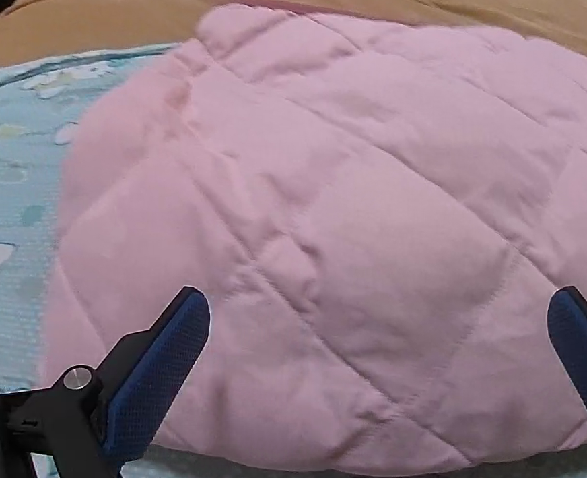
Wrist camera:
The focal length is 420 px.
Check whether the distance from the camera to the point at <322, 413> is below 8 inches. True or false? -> true
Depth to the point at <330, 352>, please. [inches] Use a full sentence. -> Seen from the camera, the point at <330, 352> lies at a depth of 5.6 inches.
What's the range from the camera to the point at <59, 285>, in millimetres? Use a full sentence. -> The camera is separated from the point at <59, 285> by 165 millimetres.
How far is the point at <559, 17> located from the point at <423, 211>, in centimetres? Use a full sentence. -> distance from the point at <559, 17> to the point at <423, 211> is roughly 63.8 centimetres
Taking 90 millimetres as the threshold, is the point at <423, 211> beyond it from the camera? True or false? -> true
